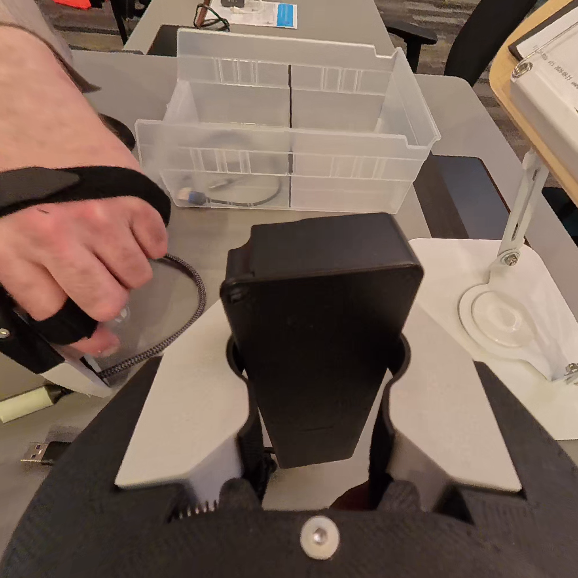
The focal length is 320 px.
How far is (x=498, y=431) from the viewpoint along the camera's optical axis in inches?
2.52

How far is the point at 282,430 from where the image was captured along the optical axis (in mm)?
117

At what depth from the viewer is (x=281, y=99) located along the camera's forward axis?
1.567ft

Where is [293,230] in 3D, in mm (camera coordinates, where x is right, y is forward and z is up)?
(2, 79, 13)

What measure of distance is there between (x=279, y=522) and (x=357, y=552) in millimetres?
13

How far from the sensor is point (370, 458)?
216 mm

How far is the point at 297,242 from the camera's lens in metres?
0.076

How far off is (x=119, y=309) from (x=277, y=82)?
1.306 ft

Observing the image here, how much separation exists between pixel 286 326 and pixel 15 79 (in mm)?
238

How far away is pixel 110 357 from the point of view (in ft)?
0.921

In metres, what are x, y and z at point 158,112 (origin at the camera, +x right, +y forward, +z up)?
(-0.187, 0.519, 0.254)

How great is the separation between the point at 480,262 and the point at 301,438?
0.321 meters

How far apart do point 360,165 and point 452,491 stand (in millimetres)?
326

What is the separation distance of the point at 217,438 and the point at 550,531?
0.210 feet

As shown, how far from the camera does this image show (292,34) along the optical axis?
1.044 m

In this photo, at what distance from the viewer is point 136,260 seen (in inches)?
8.26

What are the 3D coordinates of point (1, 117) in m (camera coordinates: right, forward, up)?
(-0.153, 0.199, 0.091)

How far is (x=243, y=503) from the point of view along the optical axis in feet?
0.178
